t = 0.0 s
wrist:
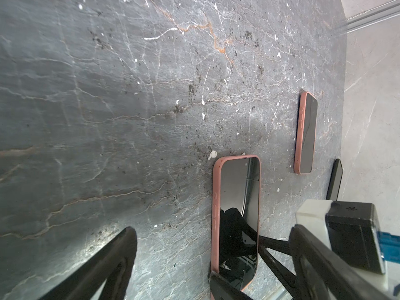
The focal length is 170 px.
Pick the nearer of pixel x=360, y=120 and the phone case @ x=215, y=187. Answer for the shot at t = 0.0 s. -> The phone case @ x=215, y=187
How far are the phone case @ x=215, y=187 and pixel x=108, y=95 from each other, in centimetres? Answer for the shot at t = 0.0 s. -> 11.8 cm
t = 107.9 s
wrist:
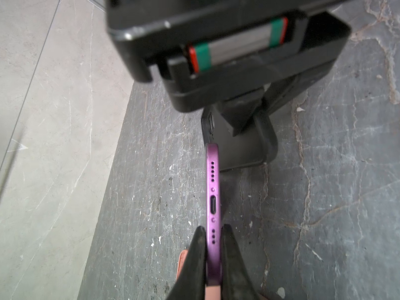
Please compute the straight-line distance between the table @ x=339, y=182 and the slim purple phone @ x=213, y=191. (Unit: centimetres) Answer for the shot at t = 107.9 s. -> 11.1 cm
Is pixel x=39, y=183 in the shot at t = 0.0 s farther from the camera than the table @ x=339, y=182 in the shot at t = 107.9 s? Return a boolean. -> False
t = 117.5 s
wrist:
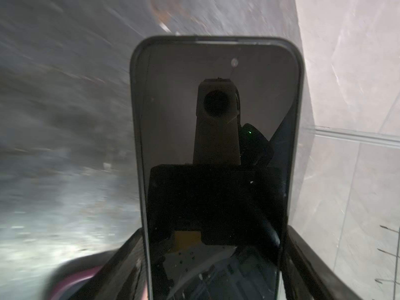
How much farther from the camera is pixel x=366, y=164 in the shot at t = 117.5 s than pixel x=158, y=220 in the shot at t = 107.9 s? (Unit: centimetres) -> 36.4 cm
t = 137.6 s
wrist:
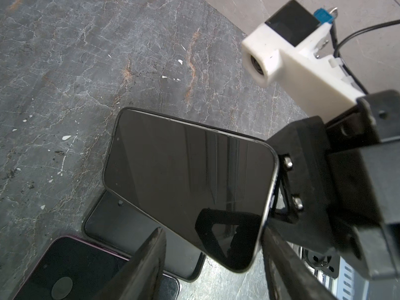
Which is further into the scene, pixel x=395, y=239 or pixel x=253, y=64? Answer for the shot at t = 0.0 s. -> Pixel x=253, y=64
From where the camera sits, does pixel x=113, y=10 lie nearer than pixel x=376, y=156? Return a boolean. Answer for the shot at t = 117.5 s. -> True
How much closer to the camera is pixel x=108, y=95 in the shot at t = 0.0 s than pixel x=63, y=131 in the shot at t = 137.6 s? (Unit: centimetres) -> 11.6 cm
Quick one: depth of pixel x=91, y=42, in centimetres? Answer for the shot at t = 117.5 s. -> 10.8 cm
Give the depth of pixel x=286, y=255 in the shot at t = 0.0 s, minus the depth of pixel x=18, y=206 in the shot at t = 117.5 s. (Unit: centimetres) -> 19.2 cm
